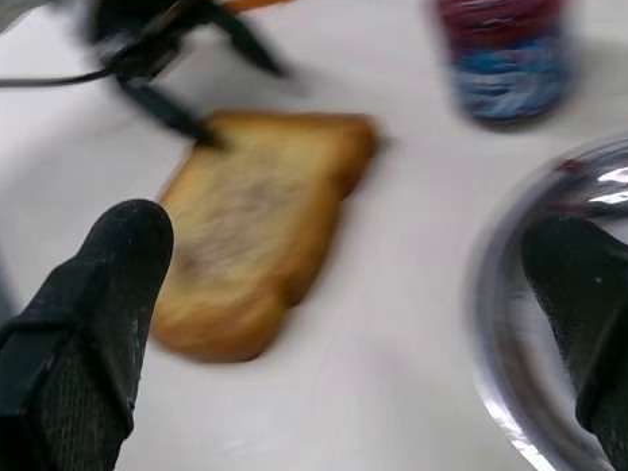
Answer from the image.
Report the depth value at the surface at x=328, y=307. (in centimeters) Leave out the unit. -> 24.8
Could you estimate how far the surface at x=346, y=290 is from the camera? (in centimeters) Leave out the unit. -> 24.9
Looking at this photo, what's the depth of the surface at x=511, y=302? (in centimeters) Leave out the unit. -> 20.4
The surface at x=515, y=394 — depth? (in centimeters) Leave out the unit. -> 18.2
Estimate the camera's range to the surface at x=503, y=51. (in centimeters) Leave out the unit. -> 22.7
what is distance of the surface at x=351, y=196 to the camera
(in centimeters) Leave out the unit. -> 27.8
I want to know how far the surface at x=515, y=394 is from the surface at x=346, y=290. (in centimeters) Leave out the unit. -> 8.9
